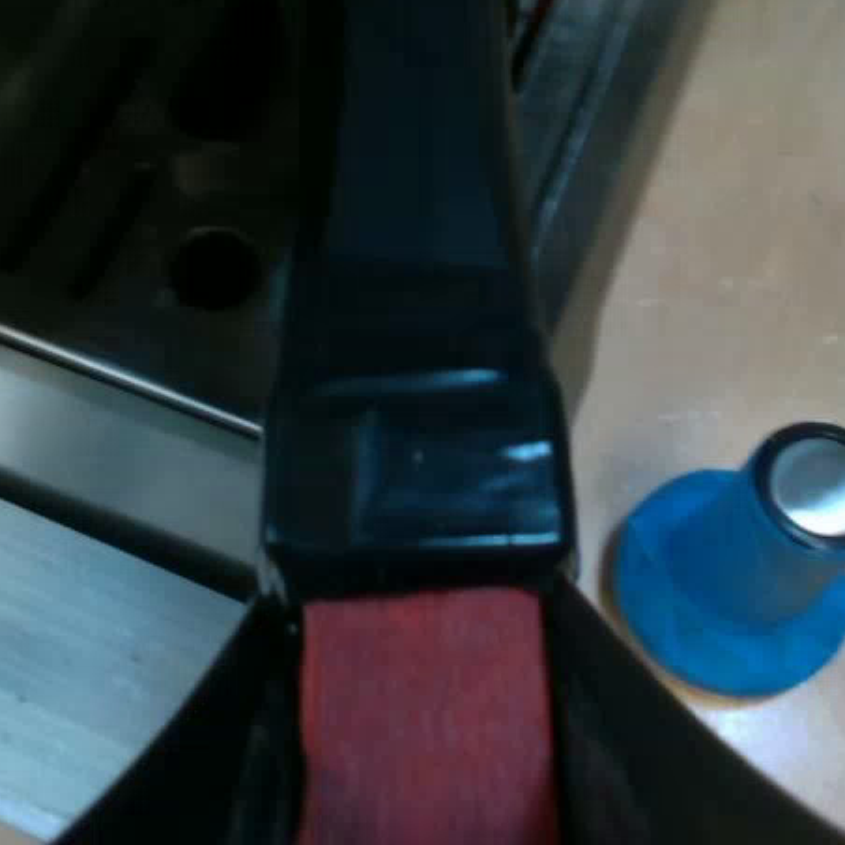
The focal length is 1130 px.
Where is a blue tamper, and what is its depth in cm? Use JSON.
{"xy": [743, 563], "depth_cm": 21.1}
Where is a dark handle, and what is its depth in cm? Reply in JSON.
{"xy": [406, 320], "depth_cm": 10.0}
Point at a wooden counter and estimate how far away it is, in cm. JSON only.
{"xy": [810, 230], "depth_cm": 29.8}
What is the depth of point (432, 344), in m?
0.098
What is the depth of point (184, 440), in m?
0.217
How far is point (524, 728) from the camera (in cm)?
8.7
